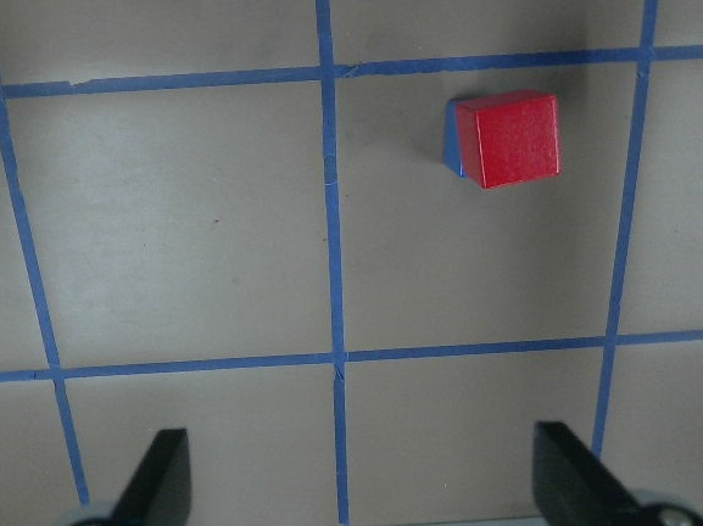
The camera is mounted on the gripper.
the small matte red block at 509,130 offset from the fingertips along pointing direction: 19 centimetres
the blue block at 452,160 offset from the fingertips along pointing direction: 27 centimetres
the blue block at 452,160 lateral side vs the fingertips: right
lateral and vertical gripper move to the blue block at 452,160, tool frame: 9 centimetres right, 8 centimetres up
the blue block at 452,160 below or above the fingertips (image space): above
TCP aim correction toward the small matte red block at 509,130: 10 centimetres right, 10 centimetres up
